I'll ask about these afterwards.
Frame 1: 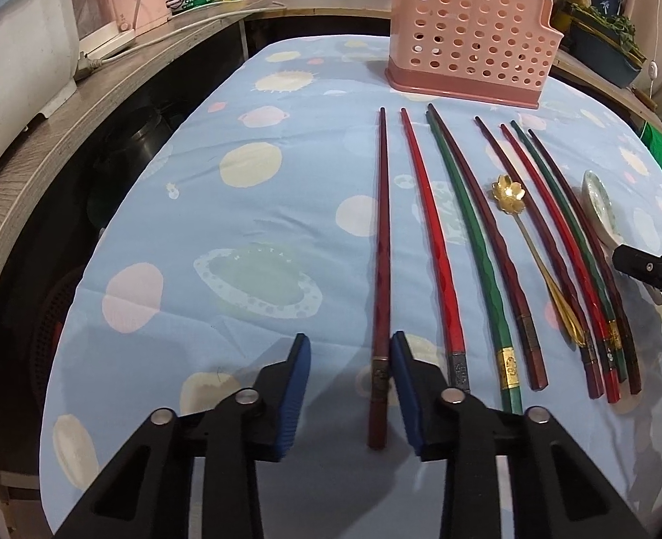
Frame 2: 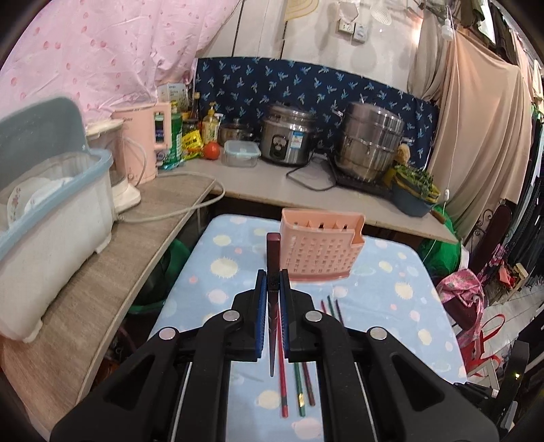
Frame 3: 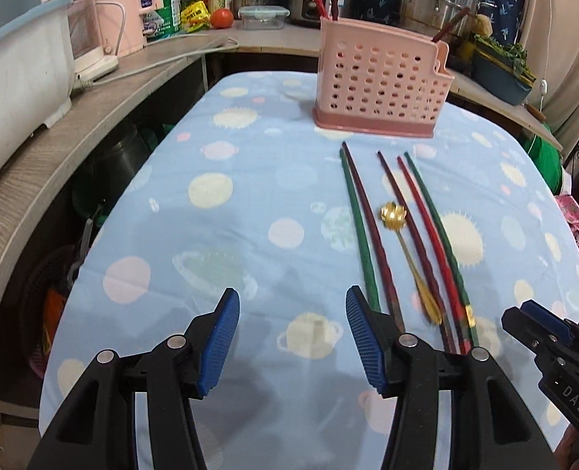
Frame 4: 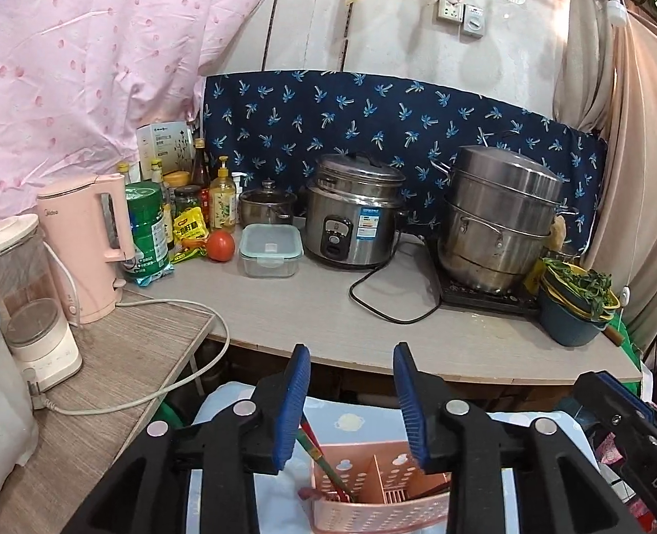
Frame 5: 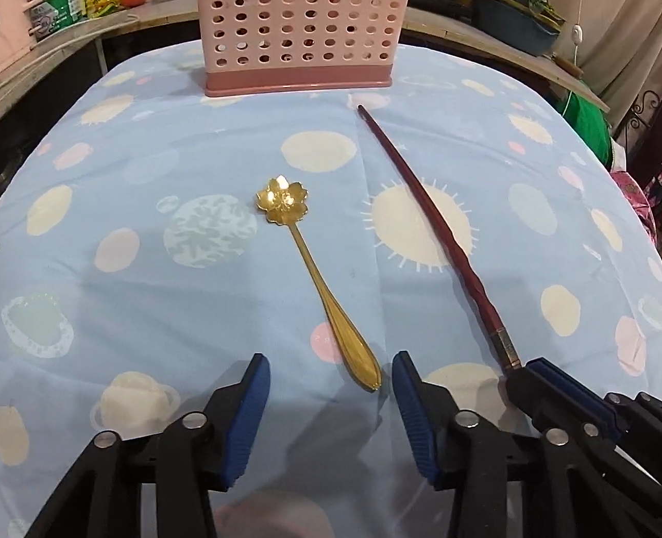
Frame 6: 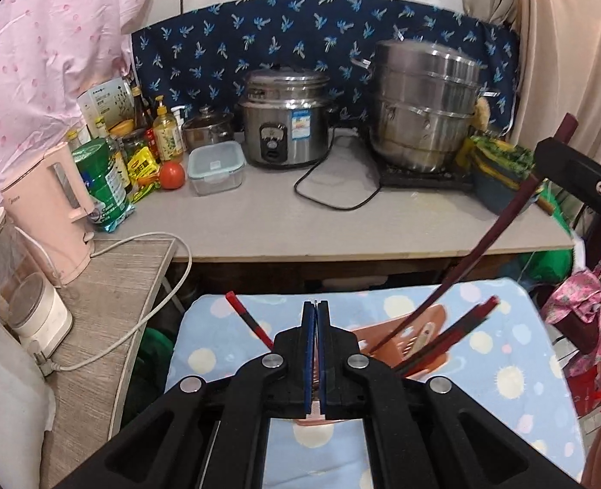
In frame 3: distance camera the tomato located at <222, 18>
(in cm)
approximately 56.9 centimetres
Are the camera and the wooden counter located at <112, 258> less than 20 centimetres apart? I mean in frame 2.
no
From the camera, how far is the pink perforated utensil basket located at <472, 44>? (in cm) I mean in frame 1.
approximately 19.6 centimetres
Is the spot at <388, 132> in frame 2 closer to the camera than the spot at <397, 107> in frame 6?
no
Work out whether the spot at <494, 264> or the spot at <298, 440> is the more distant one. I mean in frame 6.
the spot at <494, 264>
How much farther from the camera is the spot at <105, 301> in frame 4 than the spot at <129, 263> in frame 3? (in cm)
25.3 centimetres
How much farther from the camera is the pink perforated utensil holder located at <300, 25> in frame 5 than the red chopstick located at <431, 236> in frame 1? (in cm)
5.2 centimetres
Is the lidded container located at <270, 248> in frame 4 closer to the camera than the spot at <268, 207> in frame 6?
no
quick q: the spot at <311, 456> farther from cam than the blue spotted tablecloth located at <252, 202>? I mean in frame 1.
no
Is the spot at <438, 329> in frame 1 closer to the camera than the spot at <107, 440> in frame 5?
no
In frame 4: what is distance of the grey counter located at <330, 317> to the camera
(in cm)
approximately 59.3 centimetres
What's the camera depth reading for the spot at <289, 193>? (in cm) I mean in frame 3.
approximately 24.5 centimetres
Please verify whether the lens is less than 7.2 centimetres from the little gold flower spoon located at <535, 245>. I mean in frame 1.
no
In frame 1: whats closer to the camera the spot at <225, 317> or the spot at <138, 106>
the spot at <225, 317>
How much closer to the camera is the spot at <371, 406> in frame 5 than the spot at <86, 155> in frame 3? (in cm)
7.9 centimetres
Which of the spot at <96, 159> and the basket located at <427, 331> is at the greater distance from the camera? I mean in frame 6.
the spot at <96, 159>
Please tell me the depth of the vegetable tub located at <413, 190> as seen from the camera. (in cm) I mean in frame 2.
approximately 70.4 centimetres
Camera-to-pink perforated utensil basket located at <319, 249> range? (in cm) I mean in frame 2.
approximately 40.6 centimetres
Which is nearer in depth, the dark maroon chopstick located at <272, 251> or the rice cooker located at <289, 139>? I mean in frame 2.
the dark maroon chopstick
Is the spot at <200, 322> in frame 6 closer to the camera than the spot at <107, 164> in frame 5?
no
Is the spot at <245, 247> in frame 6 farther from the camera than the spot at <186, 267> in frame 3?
yes
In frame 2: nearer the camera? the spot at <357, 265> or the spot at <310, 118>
the spot at <357, 265>
